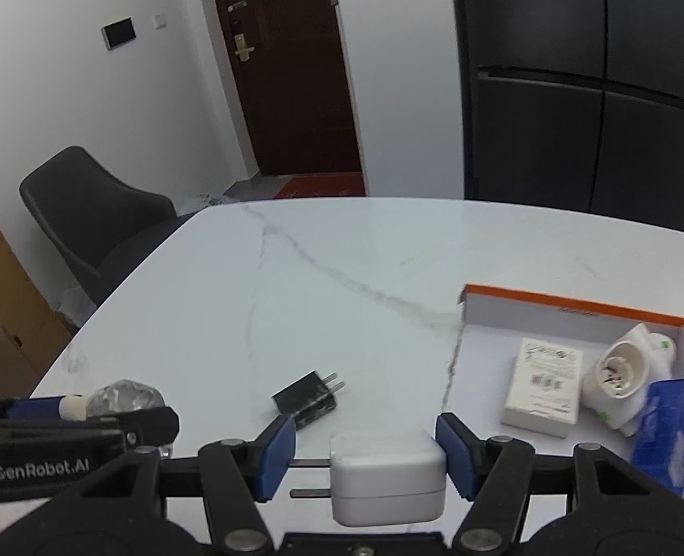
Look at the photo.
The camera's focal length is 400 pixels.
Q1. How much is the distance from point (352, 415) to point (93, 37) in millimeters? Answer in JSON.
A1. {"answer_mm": 1907}

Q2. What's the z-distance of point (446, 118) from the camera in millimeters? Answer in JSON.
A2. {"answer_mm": 1159}

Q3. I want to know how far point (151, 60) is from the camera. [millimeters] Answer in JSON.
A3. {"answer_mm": 1655}

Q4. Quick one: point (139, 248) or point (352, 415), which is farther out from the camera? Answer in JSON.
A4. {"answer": "point (139, 248)"}

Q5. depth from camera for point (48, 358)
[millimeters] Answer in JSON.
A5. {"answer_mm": 1174}

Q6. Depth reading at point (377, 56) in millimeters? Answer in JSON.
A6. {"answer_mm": 1099}

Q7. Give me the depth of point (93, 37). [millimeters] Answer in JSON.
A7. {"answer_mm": 1295}

